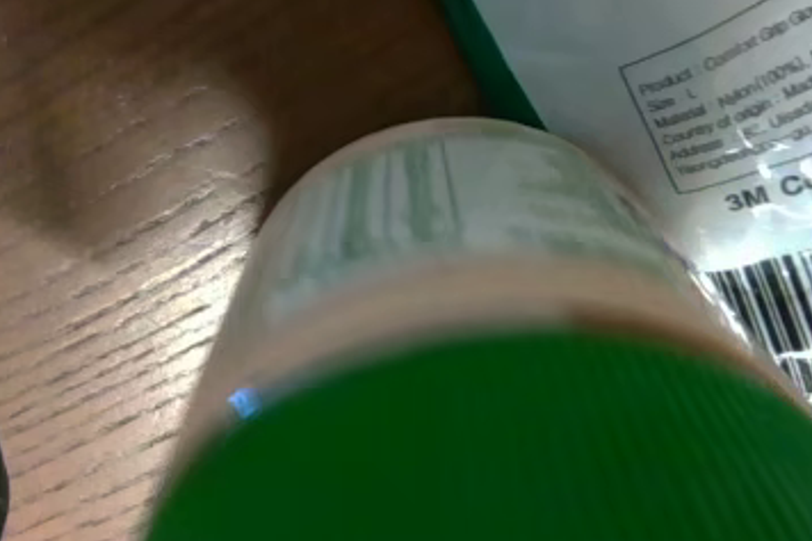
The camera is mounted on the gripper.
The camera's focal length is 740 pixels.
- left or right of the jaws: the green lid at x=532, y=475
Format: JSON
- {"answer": "right"}
